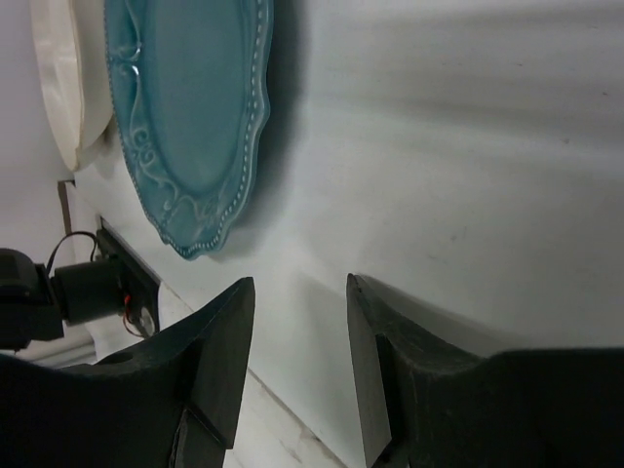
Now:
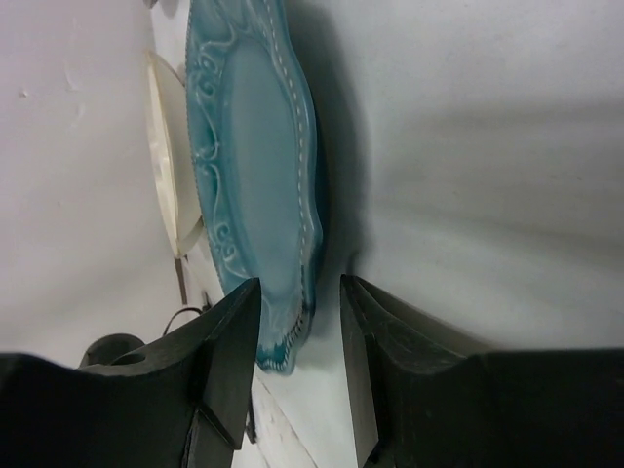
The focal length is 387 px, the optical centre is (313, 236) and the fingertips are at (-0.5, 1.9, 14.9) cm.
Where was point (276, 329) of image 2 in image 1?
[205, 215]
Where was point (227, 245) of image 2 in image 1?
[145, 150]
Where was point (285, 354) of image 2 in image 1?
[216, 233]
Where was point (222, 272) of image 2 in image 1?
[139, 177]
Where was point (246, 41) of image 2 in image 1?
out of view
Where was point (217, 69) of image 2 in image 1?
out of view
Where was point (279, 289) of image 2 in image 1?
[205, 183]
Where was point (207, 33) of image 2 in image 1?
out of view
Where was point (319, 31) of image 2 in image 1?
out of view
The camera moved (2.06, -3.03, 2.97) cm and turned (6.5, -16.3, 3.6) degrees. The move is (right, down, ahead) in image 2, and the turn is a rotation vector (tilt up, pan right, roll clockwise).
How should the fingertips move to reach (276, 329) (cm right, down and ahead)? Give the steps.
Same point in image 1: (205, 215)
Lens distortion: small
Without the rotation = (205, 215) rotated by (-6.5, 16.3, -3.6) degrees = (318, 262)
Parallax in y = 262 - 329 = -67 px
Pixels from centre = 262 - 236 = 26 px
Depth = (focal length * move down - pixels from centre * move ahead) / parallax = (387 * (-3.03) - 26 * 2.97) / (-67) = (-1172.61 - 77.22) / (-67) = -1249.83 / (-67) = 18.7 cm
Right of the camera = (x - centre x) * depth / focal length = (276 - 313) * 18.7 / 387 = -1.8 cm
Down from the camera = (y - centre y) * depth / focal length = (329 - 236) * 18.7 / 387 = 4.5 cm
From the fingertips = (right, down, depth) - fingertips = (-1.8, 4.5, 18.7) - (-0.5, 1.9, 14.9) = (-1.3, 2.6, 3.8) cm
If I closed now, would that point be between the fingertips? no
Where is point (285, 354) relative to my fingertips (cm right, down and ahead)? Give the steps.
Same point in image 1: (216, 233)
Lens distortion: small
Without the rotation = (216, 233) rotated by (-6.5, 16.3, -3.6) degrees = (329, 279)
Parallax in y = 279 - 354 = -75 px
Pixels from centre = 279 - 236 = 43 px
Depth = (focal length * move down - pixels from centre * move ahead) / parallax = (387 * (-3.03) - 43 * 2.97) / (-75) = (-1172.61 - 127.71) / (-75) = -1300.32 / (-75) = 17.3 cm
Right of the camera = (x - centre x) * depth / focal length = (285 - 313) * 17.3 / 387 = -1.3 cm
Down from the camera = (y - centre y) * depth / focal length = (354 - 236) * 17.3 / 387 = 5.3 cm
From the fingertips = (right, down, depth) - fingertips = (-1.3, 5.3, 17.3) - (-0.5, 1.9, 14.9) = (-0.8, 3.4, 2.4) cm
If I closed now, would that point be between the fingertips? no
